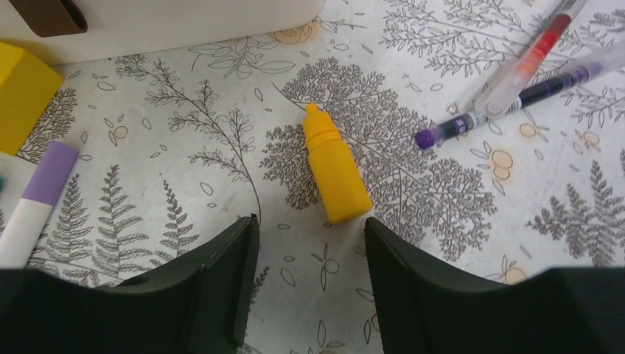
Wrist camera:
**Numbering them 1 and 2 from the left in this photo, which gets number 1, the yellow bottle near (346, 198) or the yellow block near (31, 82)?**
the yellow block

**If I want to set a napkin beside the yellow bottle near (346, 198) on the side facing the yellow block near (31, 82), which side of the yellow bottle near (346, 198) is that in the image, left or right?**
left

